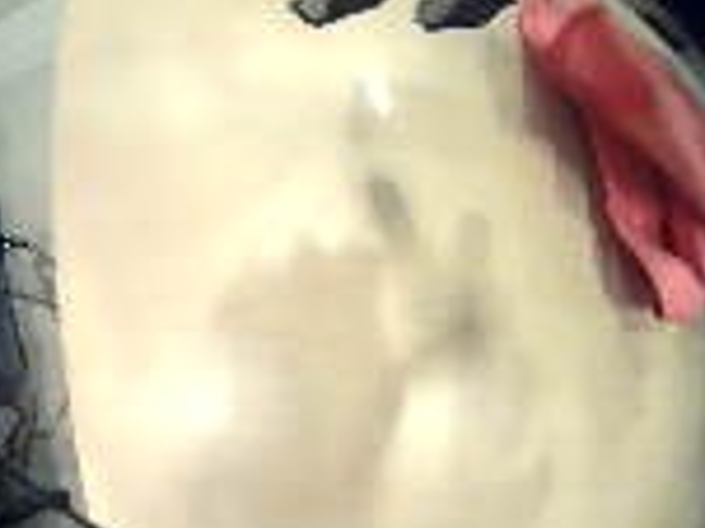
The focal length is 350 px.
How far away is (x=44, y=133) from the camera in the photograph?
3.055 ft

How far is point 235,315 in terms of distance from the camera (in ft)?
0.60

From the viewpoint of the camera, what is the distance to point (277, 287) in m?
0.19

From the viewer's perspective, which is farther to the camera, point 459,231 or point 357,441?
point 459,231

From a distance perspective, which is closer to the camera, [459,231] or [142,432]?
[142,432]

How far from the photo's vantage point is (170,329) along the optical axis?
0.577ft

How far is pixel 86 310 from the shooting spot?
16.9 cm

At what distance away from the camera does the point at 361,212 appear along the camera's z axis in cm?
20.4

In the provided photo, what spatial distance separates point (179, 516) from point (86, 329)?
0.14 m

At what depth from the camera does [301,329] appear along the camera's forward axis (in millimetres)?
188

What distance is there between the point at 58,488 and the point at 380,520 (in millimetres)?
1205

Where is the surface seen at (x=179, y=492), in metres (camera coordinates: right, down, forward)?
(-0.096, 0.131, 0.157)

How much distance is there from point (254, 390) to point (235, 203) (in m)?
0.10

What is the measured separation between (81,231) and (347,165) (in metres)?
0.16

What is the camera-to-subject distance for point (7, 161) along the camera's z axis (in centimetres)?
89.0

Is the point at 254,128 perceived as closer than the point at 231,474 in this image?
No

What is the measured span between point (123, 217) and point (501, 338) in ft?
0.73

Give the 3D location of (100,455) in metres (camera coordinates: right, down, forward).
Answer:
(-0.151, 0.108, 0.152)

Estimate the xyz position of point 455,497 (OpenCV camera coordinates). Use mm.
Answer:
(73, 128, 188)

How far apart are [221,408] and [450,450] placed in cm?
13.5

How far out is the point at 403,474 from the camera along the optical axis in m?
0.18
